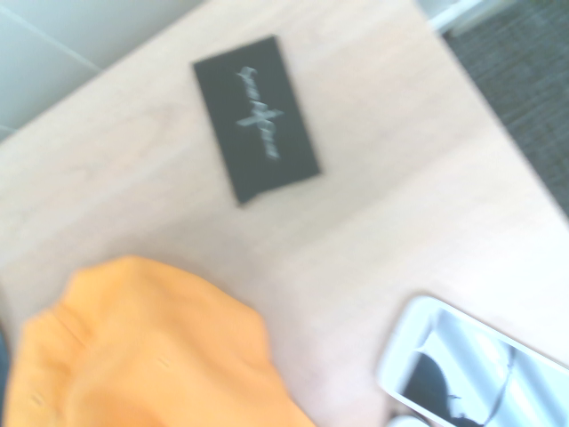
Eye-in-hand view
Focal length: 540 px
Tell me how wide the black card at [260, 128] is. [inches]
Best guess: 2.2in.
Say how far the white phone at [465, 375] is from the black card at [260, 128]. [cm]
Just about 20.2cm.
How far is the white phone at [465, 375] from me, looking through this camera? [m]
Its depth is about 0.331m.
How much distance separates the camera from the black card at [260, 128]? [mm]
That's 357mm.
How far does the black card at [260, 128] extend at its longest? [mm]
close to 96mm
